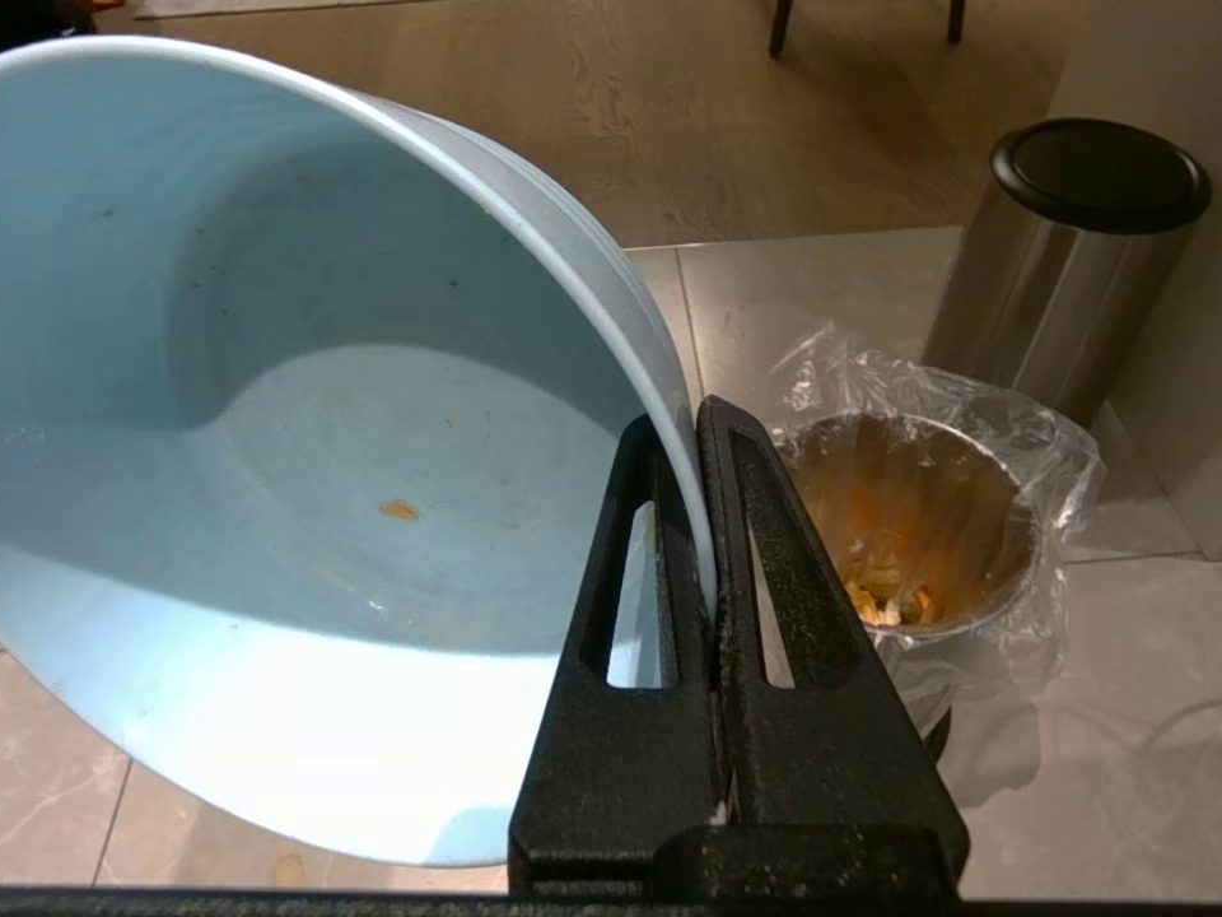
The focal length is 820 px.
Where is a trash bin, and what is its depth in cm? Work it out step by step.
Pixel: (1095, 201)
Edge pixels: (971, 222), (1156, 294)
Apparent size = √((1156 - 971)² + (294 - 222)²) = 199 px
Physical size ≈ 19.1 cm
Depth = focal length · physical size / apparent size = 820 · 19.1 / 199 = 78.7 cm
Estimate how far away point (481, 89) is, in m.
1.624
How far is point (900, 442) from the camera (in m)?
0.620
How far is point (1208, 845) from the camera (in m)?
0.692
